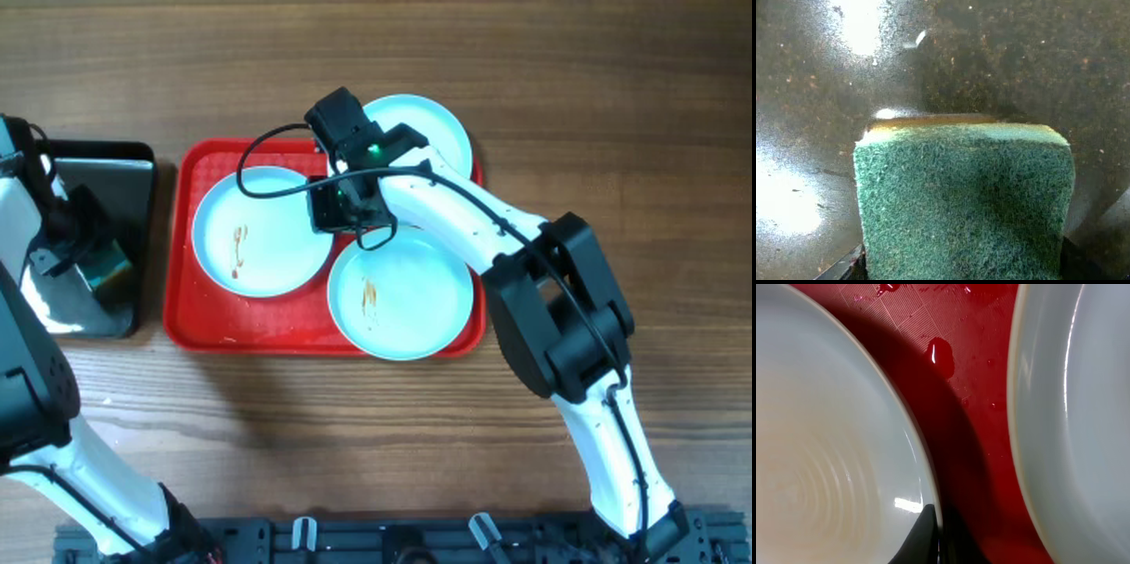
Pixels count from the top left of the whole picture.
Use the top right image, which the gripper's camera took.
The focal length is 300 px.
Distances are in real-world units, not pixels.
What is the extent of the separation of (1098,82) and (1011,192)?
5.3 centimetres

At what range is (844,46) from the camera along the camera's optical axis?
9.5 cm

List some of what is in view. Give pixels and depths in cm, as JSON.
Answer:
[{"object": "sponge", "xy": [963, 210], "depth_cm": 7.5}]

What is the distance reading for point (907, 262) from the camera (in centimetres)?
7.8

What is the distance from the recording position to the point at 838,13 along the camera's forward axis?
0.305 ft

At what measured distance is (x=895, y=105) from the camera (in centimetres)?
9.9

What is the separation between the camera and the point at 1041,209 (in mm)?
74

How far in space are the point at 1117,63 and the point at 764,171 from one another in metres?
0.122

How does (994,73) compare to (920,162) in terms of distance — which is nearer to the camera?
(920,162)

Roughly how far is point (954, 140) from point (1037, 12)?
0.052 meters

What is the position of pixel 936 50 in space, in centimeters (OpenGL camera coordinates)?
(-0.2, 2.8, -9.5)

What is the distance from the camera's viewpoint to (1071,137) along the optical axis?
101mm

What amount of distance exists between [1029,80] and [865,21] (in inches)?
2.13

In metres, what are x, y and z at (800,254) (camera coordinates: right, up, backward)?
(-0.051, -0.041, -0.111)

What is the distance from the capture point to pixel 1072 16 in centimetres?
9.3

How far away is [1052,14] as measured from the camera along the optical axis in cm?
9.2

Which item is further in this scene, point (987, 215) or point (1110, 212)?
point (1110, 212)
